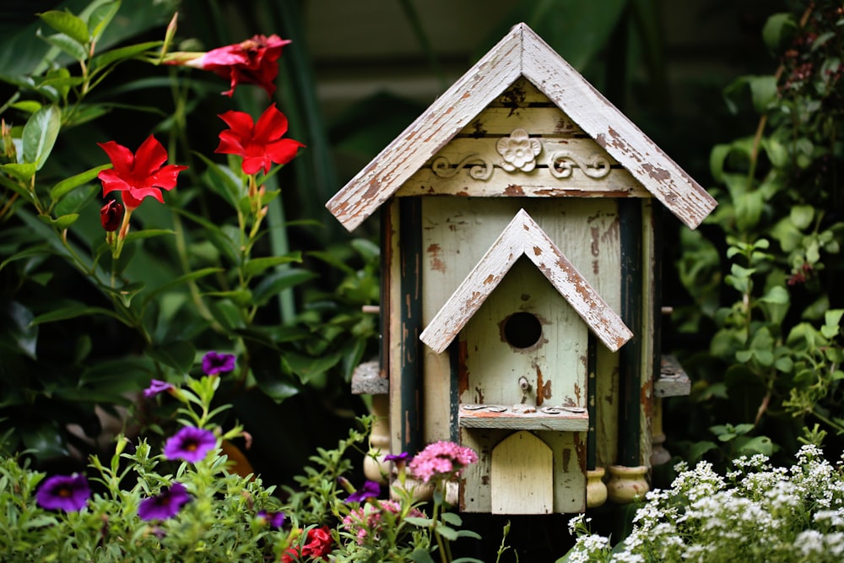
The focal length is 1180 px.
Could you estimate how far the wooden birdhouse is from the camera? In cm, please. Number only. 90.5
Depth estimate for the spot at (x=582, y=241), please. In cm, please. Number only. 93.0
How far away from the viewer does the carved floral ornament sit? In cm, please. Number only. 91.2
Please tell me the depth of the green leaf at (x=72, y=313) as seen from the camera. In cm, please. Number only. 102.3
What's the distance from my viewpoint to the birdhouse roof at (x=495, y=84)? In cm, please. Number only. 89.5
hey which is further back, the spot at (x=326, y=434) or the spot at (x=466, y=92) spot at (x=326, y=434)
